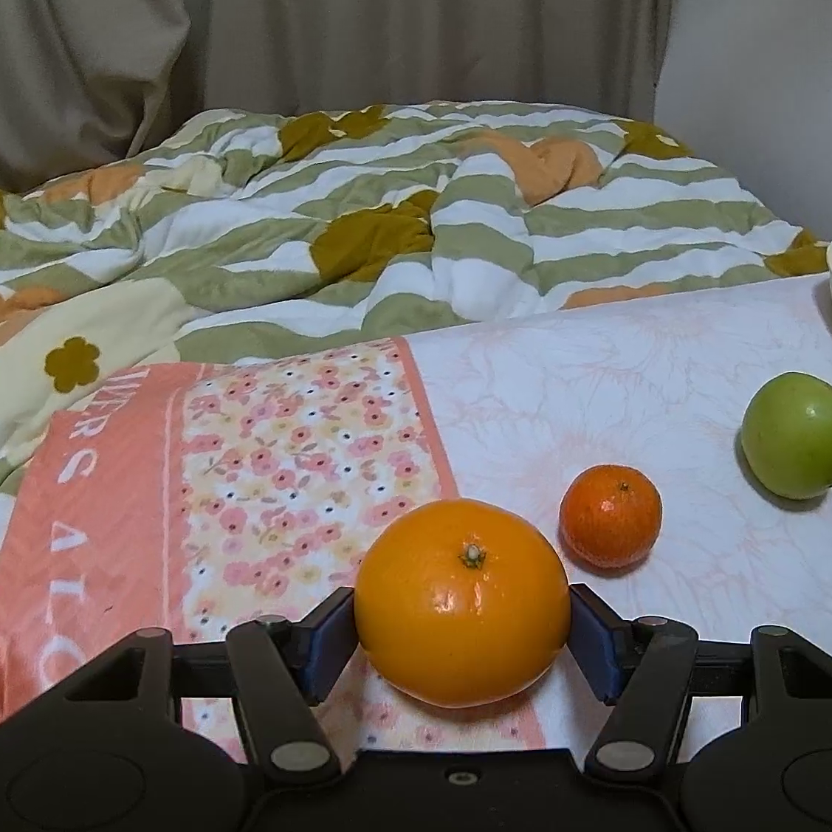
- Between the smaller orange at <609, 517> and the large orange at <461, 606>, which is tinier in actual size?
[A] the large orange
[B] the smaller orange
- [B]
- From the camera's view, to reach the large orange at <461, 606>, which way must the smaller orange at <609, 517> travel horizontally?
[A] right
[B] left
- [B]
